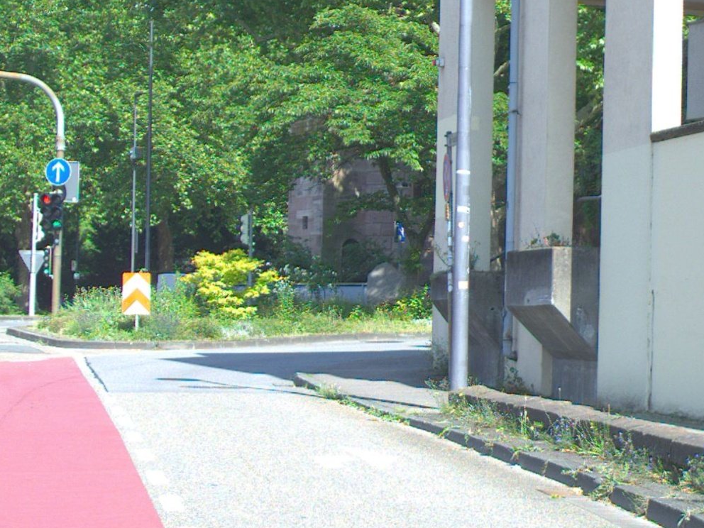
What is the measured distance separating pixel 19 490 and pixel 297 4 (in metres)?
51.5

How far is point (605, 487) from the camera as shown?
55.3 feet

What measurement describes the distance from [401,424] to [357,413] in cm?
192

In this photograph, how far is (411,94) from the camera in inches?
1922

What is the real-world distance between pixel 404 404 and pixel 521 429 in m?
4.73

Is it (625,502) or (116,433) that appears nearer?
(625,502)

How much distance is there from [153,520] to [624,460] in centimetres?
467

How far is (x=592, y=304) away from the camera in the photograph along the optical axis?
25.8m

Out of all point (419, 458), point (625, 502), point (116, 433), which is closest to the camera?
point (625, 502)

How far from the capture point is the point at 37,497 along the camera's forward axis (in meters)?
16.2

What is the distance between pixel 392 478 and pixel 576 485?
1.38 metres

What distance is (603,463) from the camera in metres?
18.3

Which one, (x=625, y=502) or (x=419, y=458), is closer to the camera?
(x=625, y=502)

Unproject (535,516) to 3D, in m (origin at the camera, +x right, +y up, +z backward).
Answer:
(1.14, -1.56, -15.11)

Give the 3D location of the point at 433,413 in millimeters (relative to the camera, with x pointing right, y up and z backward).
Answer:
(832, -1508, -24664)

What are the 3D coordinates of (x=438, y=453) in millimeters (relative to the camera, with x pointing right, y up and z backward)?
(717, -1572, -20234)

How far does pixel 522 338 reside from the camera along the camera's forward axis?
29.3 m

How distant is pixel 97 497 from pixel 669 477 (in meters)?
3.85

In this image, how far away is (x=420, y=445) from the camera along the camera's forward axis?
68.8ft

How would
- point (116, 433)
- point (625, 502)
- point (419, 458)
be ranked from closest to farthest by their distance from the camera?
point (625, 502), point (419, 458), point (116, 433)

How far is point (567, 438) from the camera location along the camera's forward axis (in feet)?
64.8

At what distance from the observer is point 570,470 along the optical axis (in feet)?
58.9
